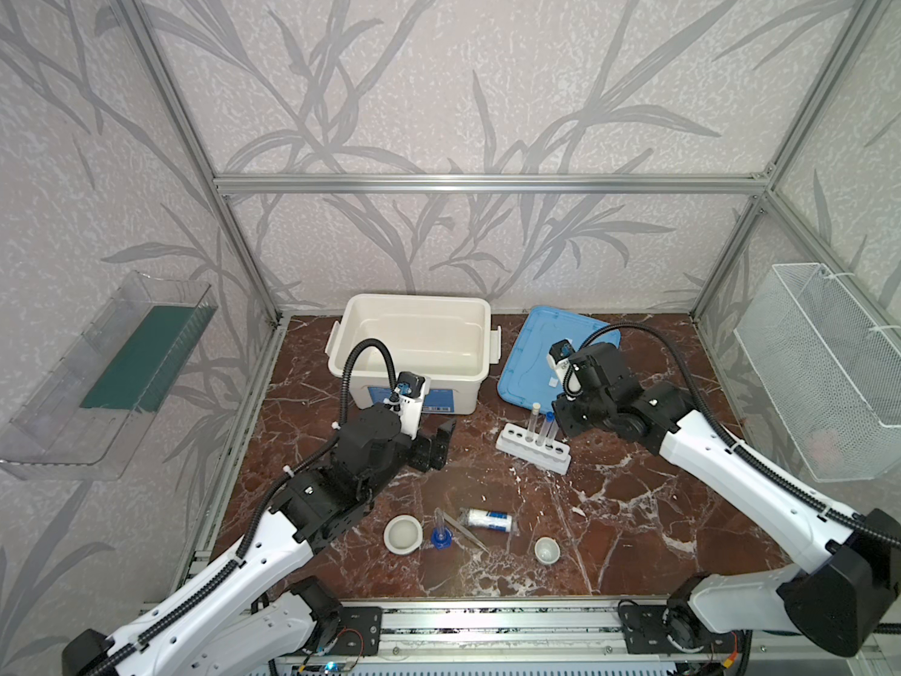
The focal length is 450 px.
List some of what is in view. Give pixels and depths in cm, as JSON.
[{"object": "large white ceramic dish", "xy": [403, 534], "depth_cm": 85.2}, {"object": "aluminium front rail", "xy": [445, 632], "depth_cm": 76.8}, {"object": "white wire mesh basket", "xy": [844, 398], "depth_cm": 65.5}, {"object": "small white ceramic crucible", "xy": [547, 549], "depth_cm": 83.8}, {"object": "blue base small flask", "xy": [441, 538], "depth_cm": 85.9}]
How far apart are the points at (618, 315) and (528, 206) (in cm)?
42.0
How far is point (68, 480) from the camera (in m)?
0.65
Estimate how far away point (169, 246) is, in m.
0.87
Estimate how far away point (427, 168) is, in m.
0.97
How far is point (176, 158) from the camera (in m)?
0.88
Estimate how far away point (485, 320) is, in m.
1.00
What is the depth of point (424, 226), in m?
1.08
